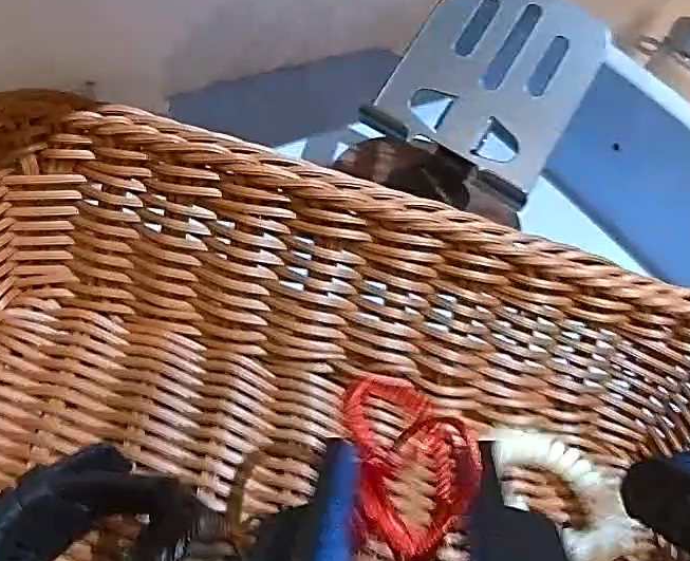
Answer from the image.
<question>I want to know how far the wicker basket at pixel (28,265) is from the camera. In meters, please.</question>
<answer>I'd estimate 0.197 meters.</answer>
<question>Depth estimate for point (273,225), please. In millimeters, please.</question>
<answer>Point (273,225) sits about 195 millimeters away.</answer>
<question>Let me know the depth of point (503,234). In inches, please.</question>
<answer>Point (503,234) sits about 7.8 inches away.</answer>
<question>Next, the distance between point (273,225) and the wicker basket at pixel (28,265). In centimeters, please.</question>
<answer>Close to 8.4 centimeters.</answer>
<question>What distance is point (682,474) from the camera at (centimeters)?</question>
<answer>Close to 14.2 centimeters.</answer>
